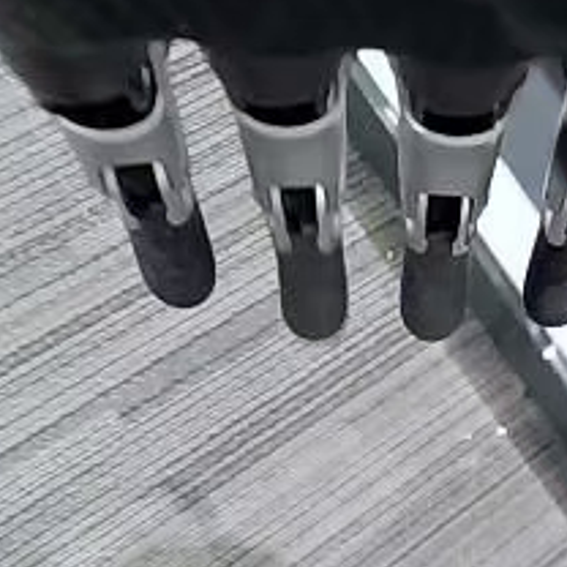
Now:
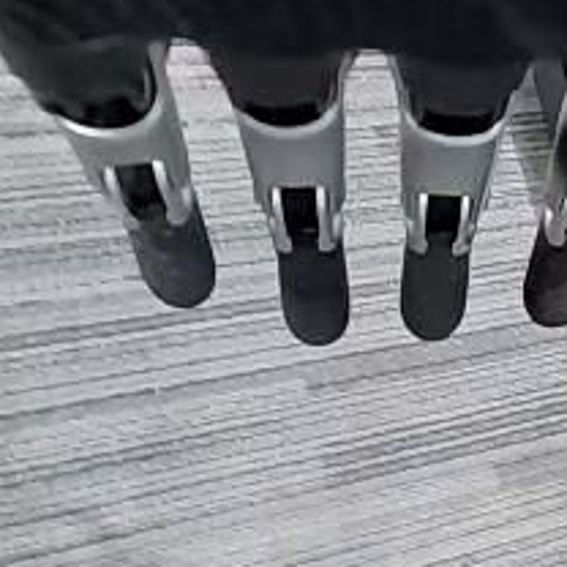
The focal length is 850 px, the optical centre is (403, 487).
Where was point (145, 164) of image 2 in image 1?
on the gripper
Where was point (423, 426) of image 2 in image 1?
[259, 410]
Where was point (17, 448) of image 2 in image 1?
out of view
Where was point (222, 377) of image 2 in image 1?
[26, 442]
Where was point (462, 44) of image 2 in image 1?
on the gripper
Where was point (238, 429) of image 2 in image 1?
[64, 488]
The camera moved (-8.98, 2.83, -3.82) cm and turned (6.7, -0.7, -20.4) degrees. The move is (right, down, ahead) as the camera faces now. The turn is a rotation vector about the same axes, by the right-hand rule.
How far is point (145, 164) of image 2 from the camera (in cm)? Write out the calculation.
Same point in image 1: it moves with the camera, so can't triangulate
Depth by eye ≈ 13.5 cm
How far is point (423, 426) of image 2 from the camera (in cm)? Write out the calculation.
Same point in image 1: (259, 410)
Lens distortion: small
With the camera's turn undone = (259, 410) rotated by (-6.7, 0.7, 20.4) degrees = (289, 464)
Parallax in x = 289 - 423 = -134 px
Pixels from centre = 289 - 403 = -114 px
Depth = (focal length × move right - pixels from centre × move ahead) / parallax = (850 × (-8.98) - (-114) × (-3.82)) / (-134) = (-7633 - 435.48) / (-134) = -8068.48 / (-134) = 60.2 cm
